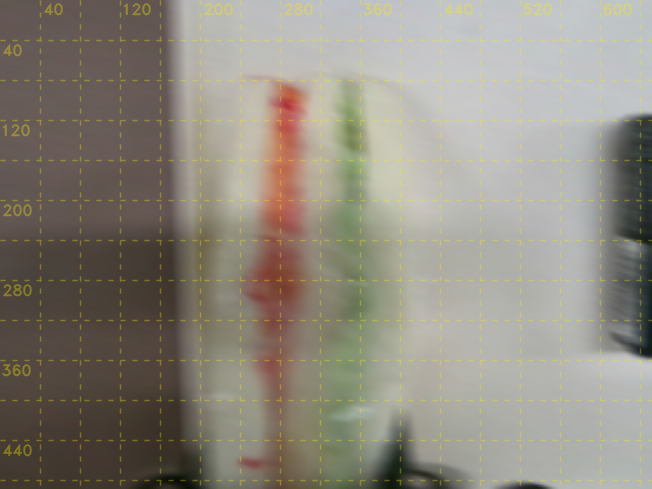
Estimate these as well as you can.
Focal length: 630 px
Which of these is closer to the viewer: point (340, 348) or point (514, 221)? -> Point (340, 348) is in front.
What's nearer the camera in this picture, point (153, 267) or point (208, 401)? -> Point (208, 401) is in front.
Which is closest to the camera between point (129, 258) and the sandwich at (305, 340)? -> It's the sandwich at (305, 340).
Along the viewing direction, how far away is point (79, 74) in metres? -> 0.217 m from the camera.
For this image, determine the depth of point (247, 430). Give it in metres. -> 0.135 m from the camera.
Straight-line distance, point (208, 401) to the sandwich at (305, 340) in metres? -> Roughly 0.024 m in a straight line.
